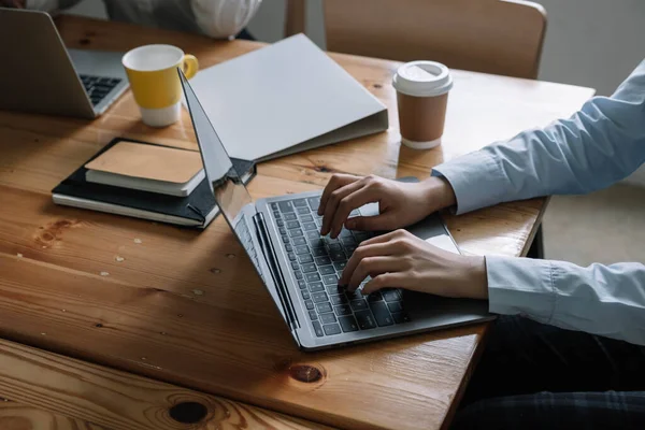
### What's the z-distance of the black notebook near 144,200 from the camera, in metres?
1.454m, roughly.

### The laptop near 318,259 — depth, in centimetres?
Roughly 135.5cm from the viewpoint.

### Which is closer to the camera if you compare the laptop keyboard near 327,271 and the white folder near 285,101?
Should be the laptop keyboard.

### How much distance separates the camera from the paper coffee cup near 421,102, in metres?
I'd estimate 1.507m.

